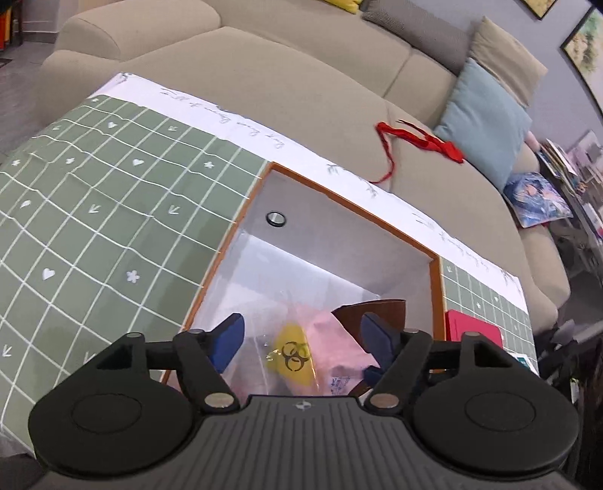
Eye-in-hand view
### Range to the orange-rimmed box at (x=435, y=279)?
27.2 cm.

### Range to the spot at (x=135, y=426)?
4.3 cm.

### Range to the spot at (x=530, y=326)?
56.0 cm.

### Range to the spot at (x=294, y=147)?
47.4 cm.

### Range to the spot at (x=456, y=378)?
6.1 cm.

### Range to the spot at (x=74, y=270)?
21.1 cm.

